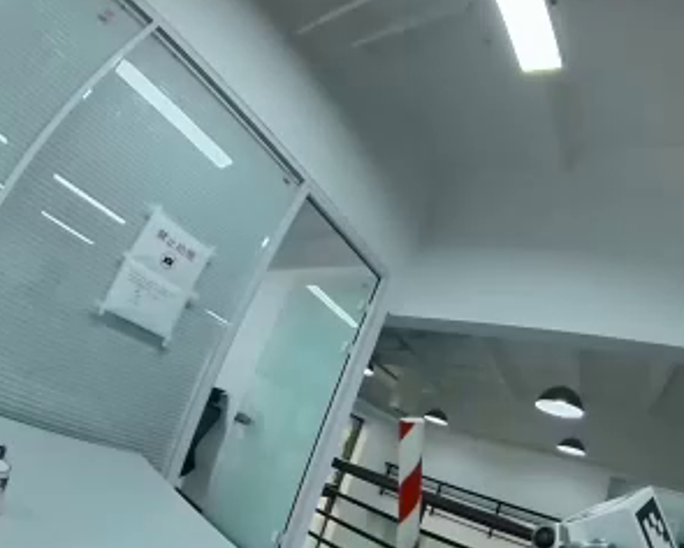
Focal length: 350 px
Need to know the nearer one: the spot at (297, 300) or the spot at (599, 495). the spot at (297, 300)
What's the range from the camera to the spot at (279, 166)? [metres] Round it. 2.0 m
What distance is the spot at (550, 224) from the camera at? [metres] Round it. 2.4 m
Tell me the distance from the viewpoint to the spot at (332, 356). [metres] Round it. 2.4 m
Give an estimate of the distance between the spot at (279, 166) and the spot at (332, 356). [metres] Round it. 1.2 m
